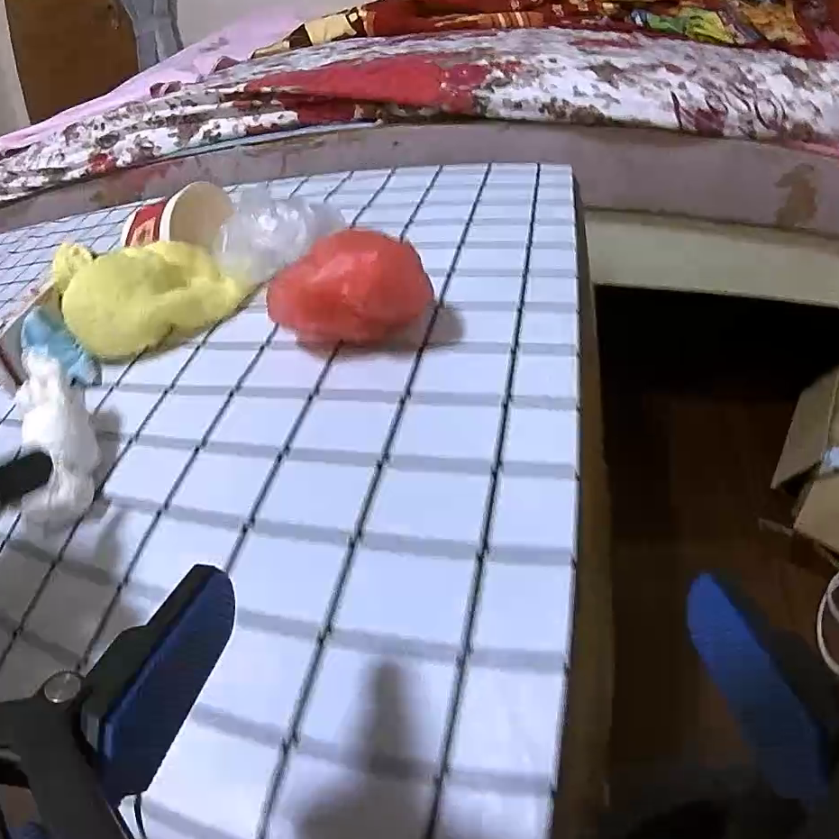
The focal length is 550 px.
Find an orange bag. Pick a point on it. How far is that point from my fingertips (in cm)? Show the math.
Where the fingertips would meet: at (463, 563), depth ≈ 12.9 cm
Orange bag: at (360, 283), depth ≈ 23.9 cm
Ahead = object depth - fingertip depth = 23.9 - 12.9 = 11.0 cm
Right of the fingertips ≈ -4.5 cm
Down from the fingertips ≈ -9.3 cm
Straight-line distance = √(ahead² + right² + down²) = √(11.0² + (-4.5)² + (-9.3)²) = 15.1 cm
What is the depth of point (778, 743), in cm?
6.6
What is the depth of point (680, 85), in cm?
47.8
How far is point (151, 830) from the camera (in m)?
0.11
